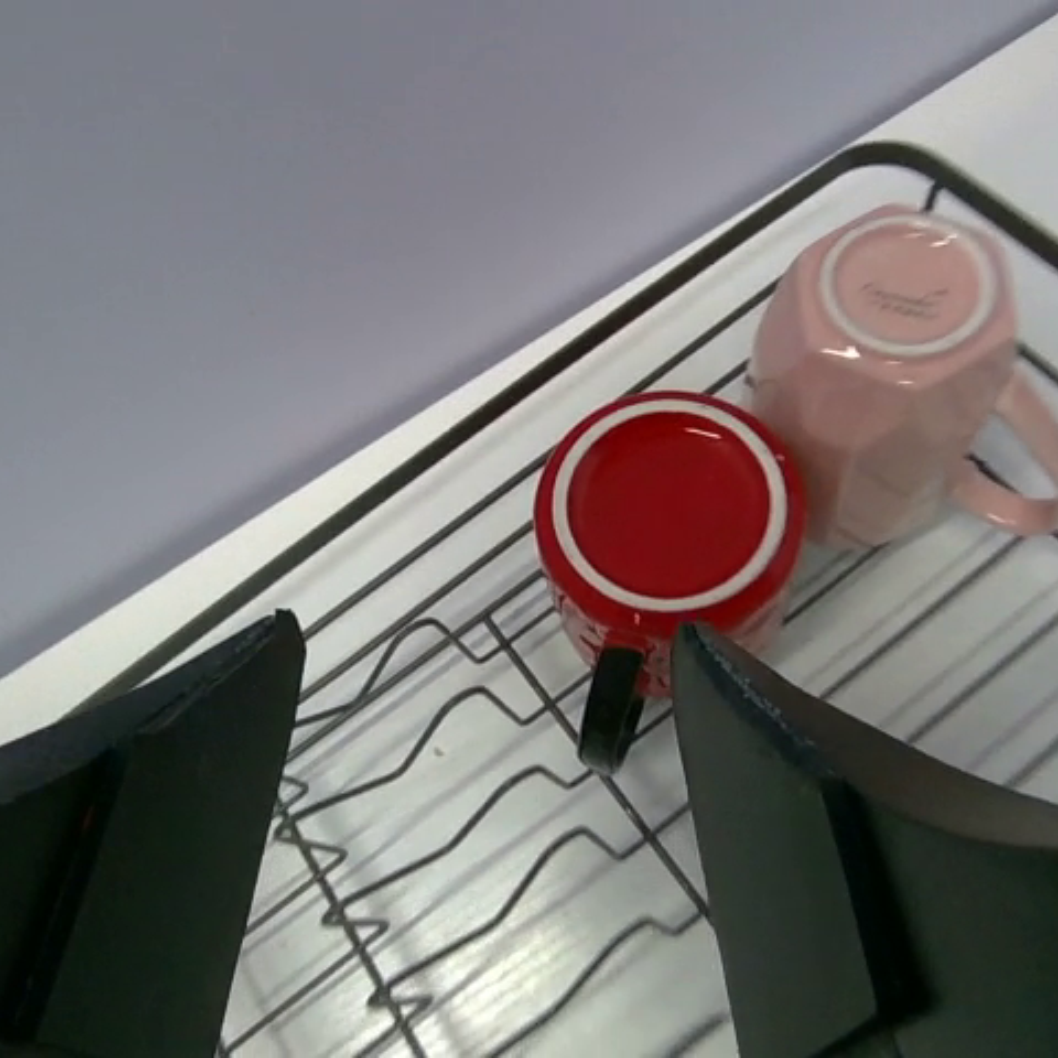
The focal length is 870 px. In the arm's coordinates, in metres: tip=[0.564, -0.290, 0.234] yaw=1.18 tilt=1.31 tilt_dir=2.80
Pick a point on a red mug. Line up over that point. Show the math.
Red mug: at (668, 497)
Spot straight below the gripper: (597, 800)
Error right in the picture ≈ 0.034 m
Error up in the picture ≈ 0.075 m
Picture right, in the arm's axes = (cos(yaw), sin(yaw)) = (cos(1.18), sin(1.18)) = (0.381, 0.925)
Picture up, in the arm's axes = (-sin(yaw), cos(yaw)) = (-0.925, 0.381)
Move = error right * picture right + error up * picture up = 0.034 * (0.381, 0.925) + 0.075 * (-0.925, 0.381) = (-0.056, 0.060) m
Goal = tip + move = (0.564, -0.290) + (-0.056, 0.060) = (0.508, -0.230) m
Length of the move = sqrt((-0.056)^2 + 0.060^2) = 0.082 m
Lined up before moving (within 0.02 m)? 0.082 >= 0.02, so no
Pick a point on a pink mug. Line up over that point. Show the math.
Pink mug: at (884, 353)
Spot straight below the gripper: (597, 800)
Error right in the picture ≈ 0.096 m
Error up in the picture ≈ 0.101 m
Picture right, in the arm's axes = (cos(yaw), sin(yaw)) = (cos(1.18), sin(1.18)) = (0.381, 0.925)
Picture up, in the arm's axes = (-sin(yaw), cos(yaw)) = (-0.925, 0.381)
Move = error right * picture right + error up * picture up = 0.096 * (0.381, 0.925) + 0.101 * (-0.925, 0.381) = (-0.057, 0.127) m
Goal = tip + move = (0.564, -0.290) + (-0.057, 0.127) = (0.507, -0.163) m
Length of the move = sqrt((-0.057)^2 + 0.127^2) = 0.139 m
Lined up before moving (within 0.02 m)? 0.139 >= 0.02, so no
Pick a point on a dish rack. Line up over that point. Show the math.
Dish rack: at (468, 893)
Spot straight below the gripper: (597, 800)
Error right in the picture ≈ -0.051 m
Error up in the picture ≈ -0.034 m
Picture right, in the arm's axes = (cos(yaw), sin(yaw)) = (cos(1.18), sin(1.18)) = (0.381, 0.925)
Picture up, in the arm's axes = (-sin(yaw), cos(yaw)) = (-0.925, 0.381)
Move = error right * picture right + error up * picture up = -0.051 * (0.381, 0.925) + (-0.034) * (-0.925, 0.381) = (0.012, -0.060) m
Goal = tip + move = (0.564, -0.290) + (0.012, -0.060) = (0.576, -0.350) m
Length of the move = sqrt(0.012^2 + (-0.060)^2) = 0.061 m
Lined up before moving (within 0.02 m)? 0.061 >= 0.02, so no
